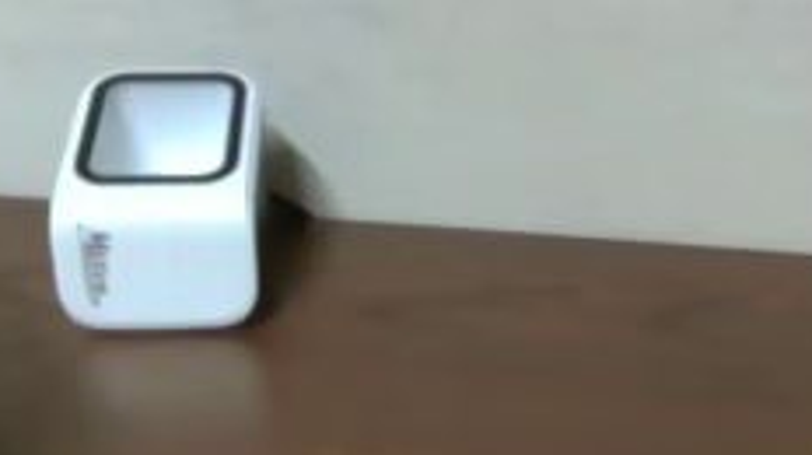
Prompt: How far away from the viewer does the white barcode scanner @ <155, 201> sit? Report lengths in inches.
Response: It's roughly 18.8 inches from the lens.

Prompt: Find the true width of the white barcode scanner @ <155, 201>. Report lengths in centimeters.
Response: 8.6 centimeters or so.

